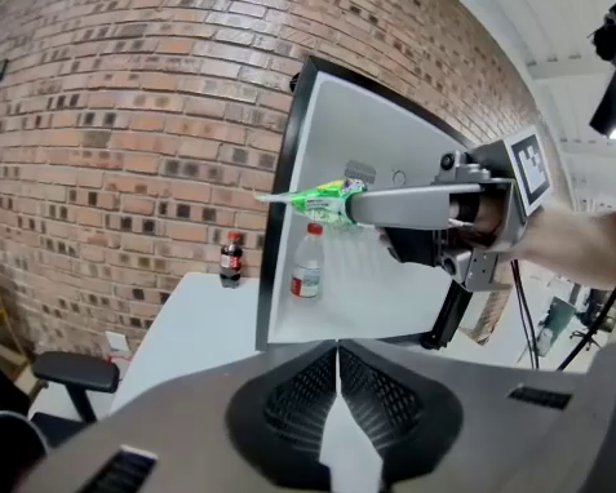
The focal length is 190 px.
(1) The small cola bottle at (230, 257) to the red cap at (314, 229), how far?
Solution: Best guess: 25.5 cm.
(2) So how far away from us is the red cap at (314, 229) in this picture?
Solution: Approximately 38.1 cm.
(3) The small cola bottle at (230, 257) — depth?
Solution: The camera is 50.1 cm from the small cola bottle at (230, 257).
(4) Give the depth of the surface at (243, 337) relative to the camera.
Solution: The surface at (243, 337) sits about 36.5 cm away.
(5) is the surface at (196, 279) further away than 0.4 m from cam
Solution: Yes
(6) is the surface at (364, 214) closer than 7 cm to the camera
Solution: No
